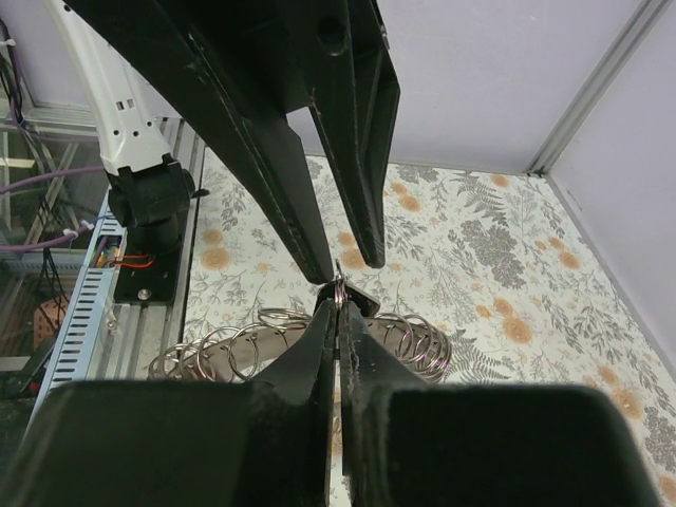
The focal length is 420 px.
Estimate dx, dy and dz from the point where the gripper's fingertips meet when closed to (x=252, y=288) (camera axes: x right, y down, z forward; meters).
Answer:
(-0.119, 0.023, 0.411)

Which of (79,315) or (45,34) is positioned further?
(45,34)

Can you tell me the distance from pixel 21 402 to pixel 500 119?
88.9 cm

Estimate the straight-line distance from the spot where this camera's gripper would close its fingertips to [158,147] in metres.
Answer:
0.39

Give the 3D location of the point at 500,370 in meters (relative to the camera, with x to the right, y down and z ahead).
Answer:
(0.215, 0.152, 0.559)

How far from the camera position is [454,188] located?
2.621 feet

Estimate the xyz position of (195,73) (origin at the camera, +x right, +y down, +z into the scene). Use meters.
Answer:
(-0.042, -0.053, 0.117)

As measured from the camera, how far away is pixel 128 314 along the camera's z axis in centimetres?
49.9

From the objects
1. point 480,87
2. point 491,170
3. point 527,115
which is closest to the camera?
point 480,87

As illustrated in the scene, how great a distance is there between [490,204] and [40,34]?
798 mm

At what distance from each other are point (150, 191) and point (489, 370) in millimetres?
479

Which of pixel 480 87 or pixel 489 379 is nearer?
pixel 489 379

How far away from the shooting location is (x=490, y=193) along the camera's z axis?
81.3 cm

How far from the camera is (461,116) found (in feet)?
2.71

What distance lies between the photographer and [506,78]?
2.530ft

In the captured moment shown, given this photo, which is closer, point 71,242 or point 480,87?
point 71,242

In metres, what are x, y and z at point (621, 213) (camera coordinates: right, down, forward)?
(0.511, -0.081, 0.746)

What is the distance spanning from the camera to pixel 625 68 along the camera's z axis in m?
0.74

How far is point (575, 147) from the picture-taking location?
0.86 metres

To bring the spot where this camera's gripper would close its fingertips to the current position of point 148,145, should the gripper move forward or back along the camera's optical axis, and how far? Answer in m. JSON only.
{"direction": "forward", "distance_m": 0.290}

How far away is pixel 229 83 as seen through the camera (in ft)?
0.40

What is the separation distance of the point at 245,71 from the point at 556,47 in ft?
2.61

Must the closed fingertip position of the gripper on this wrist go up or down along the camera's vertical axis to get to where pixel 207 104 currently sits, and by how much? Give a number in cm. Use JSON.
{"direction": "up", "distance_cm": 6.5}

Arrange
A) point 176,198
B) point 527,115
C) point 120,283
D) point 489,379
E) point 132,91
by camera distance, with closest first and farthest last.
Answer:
1. point 132,91
2. point 176,198
3. point 120,283
4. point 489,379
5. point 527,115

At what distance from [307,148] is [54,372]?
0.55m

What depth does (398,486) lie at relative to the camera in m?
0.03

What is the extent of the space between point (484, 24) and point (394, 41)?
153mm
